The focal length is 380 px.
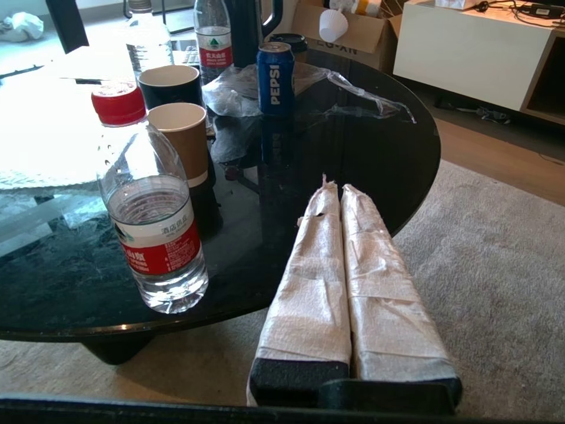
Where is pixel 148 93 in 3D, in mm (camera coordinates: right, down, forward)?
(-190, -168, 553)

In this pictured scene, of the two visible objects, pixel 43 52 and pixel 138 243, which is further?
pixel 43 52

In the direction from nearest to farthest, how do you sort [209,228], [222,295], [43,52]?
[222,295]
[209,228]
[43,52]

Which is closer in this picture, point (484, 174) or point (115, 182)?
point (115, 182)

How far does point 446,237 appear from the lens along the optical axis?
3.390ft

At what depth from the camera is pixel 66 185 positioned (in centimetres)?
51.2

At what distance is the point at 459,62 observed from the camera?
147.9cm

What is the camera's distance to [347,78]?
816mm

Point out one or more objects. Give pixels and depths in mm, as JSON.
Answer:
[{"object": "round black worktop", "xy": [372, 159], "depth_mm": 571}]

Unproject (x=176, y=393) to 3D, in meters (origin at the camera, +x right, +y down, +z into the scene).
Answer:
(-0.201, 0.344, 0.724)

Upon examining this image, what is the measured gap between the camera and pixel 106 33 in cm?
272.4

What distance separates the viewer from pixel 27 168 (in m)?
0.55

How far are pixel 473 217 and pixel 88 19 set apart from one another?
10.138ft

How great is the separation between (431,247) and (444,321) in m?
0.24

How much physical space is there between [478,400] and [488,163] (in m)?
0.91

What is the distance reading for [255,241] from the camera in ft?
1.42

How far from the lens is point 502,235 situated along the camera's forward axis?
3.393ft

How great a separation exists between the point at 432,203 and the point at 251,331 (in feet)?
2.25
